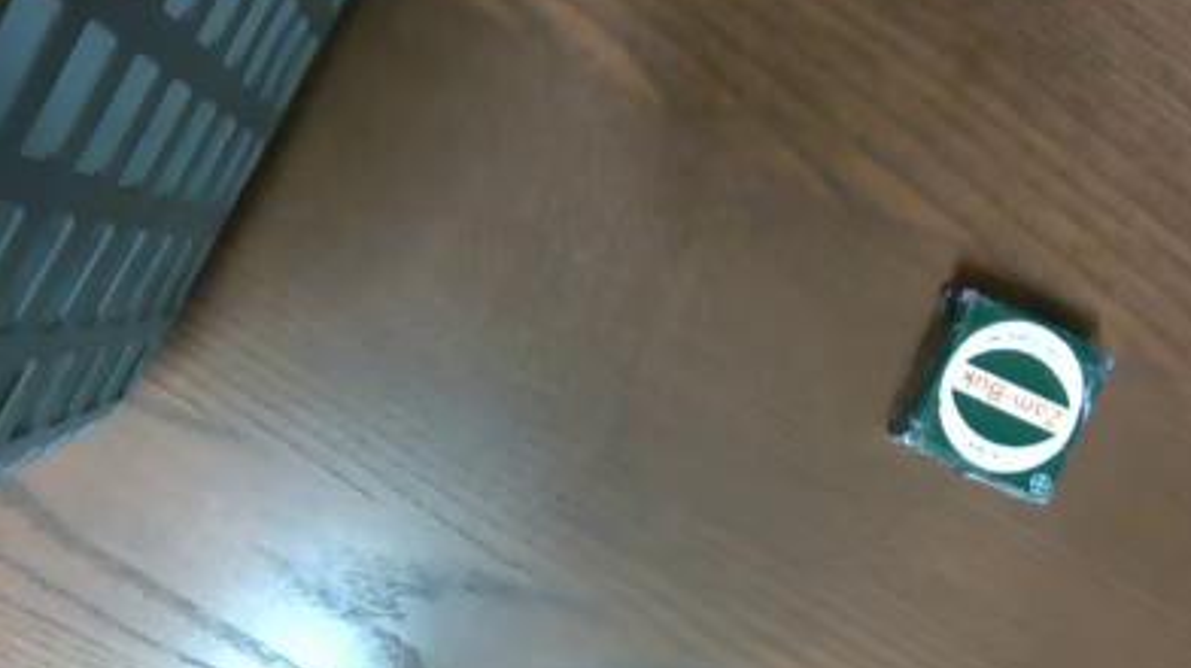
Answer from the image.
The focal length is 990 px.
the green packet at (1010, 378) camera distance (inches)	14.2
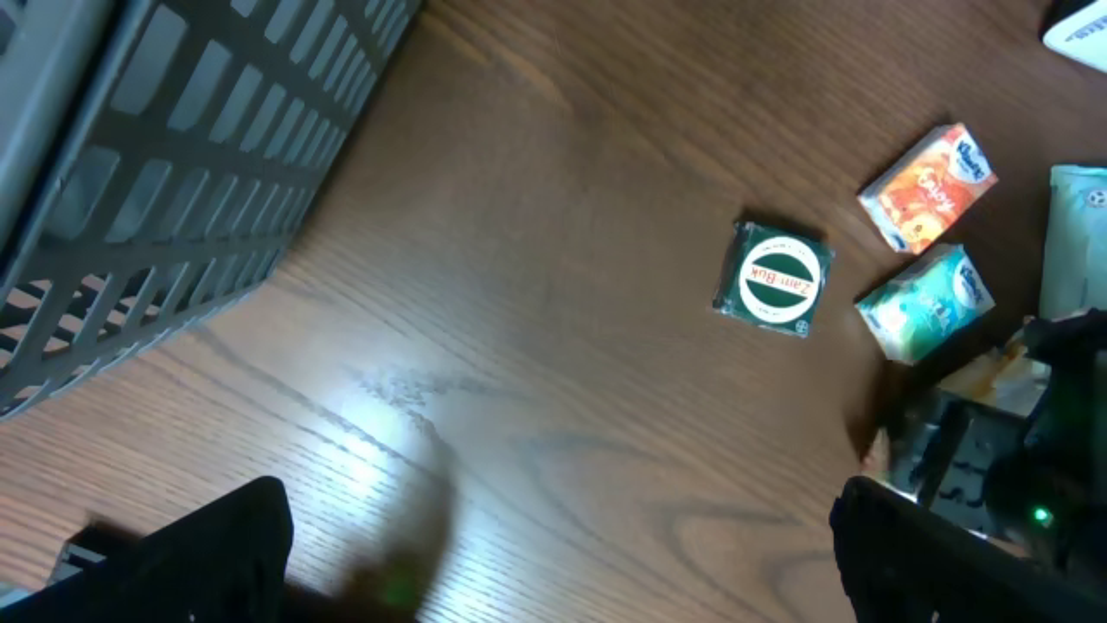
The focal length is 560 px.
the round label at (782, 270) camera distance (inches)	14.3
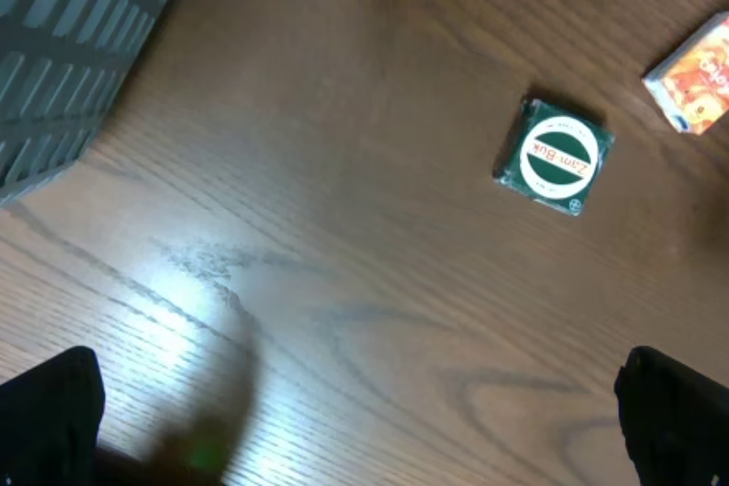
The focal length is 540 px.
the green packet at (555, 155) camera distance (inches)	14.3
